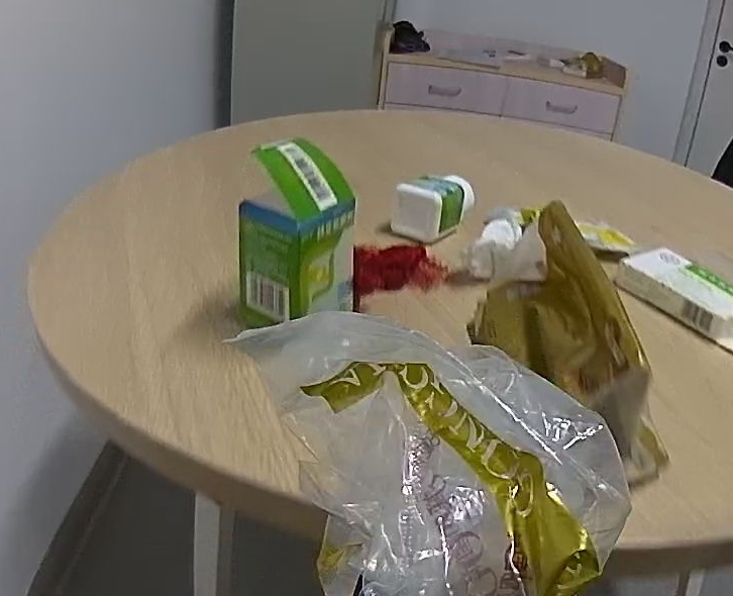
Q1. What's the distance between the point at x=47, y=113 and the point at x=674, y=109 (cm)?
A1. 228.8 cm

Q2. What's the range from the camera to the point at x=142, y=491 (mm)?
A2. 1192 mm

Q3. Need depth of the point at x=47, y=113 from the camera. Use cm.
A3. 90.4 cm

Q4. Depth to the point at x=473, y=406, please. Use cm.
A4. 11.4 cm

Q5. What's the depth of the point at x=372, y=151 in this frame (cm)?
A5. 69.9 cm

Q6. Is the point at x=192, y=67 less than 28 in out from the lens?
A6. no

